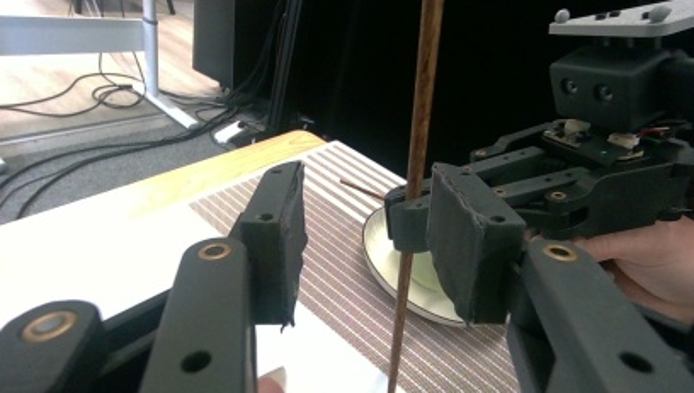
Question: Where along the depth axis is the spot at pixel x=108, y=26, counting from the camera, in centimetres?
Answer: Roughly 159.5 cm from the viewpoint.

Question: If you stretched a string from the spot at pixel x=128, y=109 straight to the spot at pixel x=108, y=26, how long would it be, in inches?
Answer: Close to 14.7 in.

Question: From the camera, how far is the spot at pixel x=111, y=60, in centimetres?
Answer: The camera is 216.2 cm from the spot at pixel x=111, y=60.

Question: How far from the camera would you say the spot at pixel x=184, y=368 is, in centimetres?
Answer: About 4.9 cm.

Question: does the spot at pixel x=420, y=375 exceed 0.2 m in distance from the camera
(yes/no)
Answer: Yes

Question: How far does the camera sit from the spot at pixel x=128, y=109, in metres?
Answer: Estimated at 1.778 m.

